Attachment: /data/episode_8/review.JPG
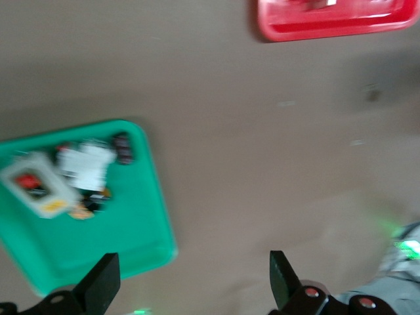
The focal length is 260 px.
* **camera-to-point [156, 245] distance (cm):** 55.3
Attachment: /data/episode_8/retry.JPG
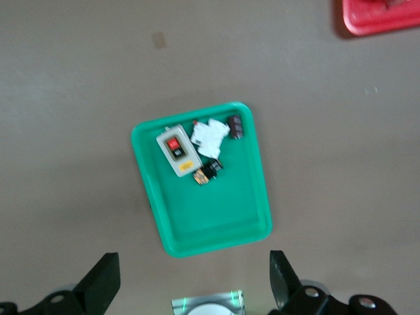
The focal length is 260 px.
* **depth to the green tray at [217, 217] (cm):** 62.1
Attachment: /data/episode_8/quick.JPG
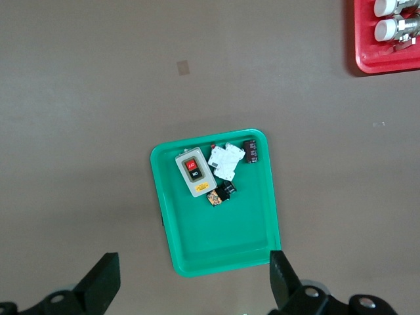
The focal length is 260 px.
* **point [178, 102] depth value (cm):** 57.3
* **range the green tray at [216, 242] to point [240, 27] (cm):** 50.4
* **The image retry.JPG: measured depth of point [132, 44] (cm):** 52.2
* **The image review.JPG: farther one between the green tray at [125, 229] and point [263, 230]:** point [263, 230]
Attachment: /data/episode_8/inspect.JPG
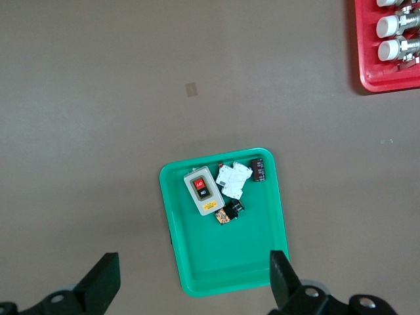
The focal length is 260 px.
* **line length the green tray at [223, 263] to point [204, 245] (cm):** 6.6
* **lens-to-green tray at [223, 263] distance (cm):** 62.9
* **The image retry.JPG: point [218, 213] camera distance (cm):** 61.9
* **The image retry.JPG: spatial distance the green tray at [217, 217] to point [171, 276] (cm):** 20.8
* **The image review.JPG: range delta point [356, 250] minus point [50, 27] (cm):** 48.9
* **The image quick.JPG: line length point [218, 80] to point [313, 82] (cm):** 21.6
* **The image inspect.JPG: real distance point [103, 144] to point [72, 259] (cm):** 29.8
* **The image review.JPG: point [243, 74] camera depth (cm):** 45.5
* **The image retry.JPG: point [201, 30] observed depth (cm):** 52.1
